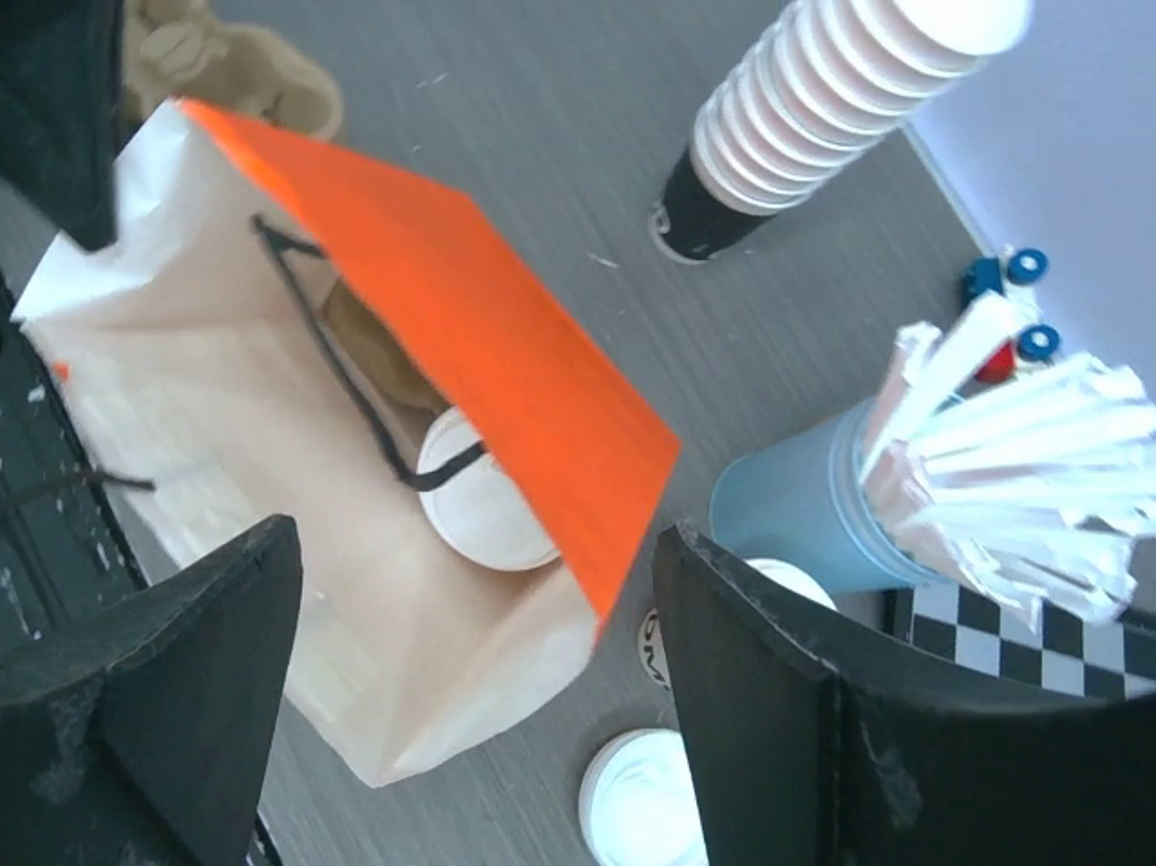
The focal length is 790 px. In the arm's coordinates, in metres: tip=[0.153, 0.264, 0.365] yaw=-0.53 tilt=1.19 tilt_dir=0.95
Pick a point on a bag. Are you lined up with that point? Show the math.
Bag: at (440, 646)
Going straight down, the gripper lands at: (381, 625)
Gap right in the picture ≈ 0.029 m
Gap up in the picture ≈ -0.008 m
Picture right, in the arm's axes = (cos(yaw), sin(yaw)) = (cos(-0.53), sin(-0.53)) = (0.863, -0.506)
Picture up, in the arm's axes = (-sin(yaw), cos(yaw)) = (0.506, 0.863)
Move = gap right × picture right + gap up × picture up = 0.029 × (0.863, -0.506) + (-0.008) × (0.506, 0.863) = (0.021, -0.022) m
Target = tip + move = (0.153, 0.264) + (0.021, -0.022) = (0.174, 0.242) m
Length of the move = √(0.021² + (-0.022)²) = 0.030 m
Lined up (within 0.02 m)? 0.030 ≥ 0.02, so no
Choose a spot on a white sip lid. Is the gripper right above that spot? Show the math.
White sip lid: at (482, 519)
Going straight down, the gripper lands at: (381, 625)
Gap right in the picture ≈ 0.054 m
Gap up in the picture ≈ 0.057 m
Picture right, in the arm's axes = (cos(yaw), sin(yaw)) = (cos(-0.53), sin(-0.53)) = (0.863, -0.506)
Picture up, in the arm's axes = (-sin(yaw), cos(yaw)) = (0.506, 0.863)
Move = gap right × picture right + gap up × picture up = 0.054 × (0.863, -0.506) + 0.057 × (0.506, 0.863) = (0.075, 0.022) m
Target = tip + move = (0.153, 0.264) + (0.075, 0.022) = (0.228, 0.286) m
Length of the move = √(0.075² + 0.022²) = 0.078 m
Lined up (within 0.02 m)? 0.078 ≥ 0.02, so no
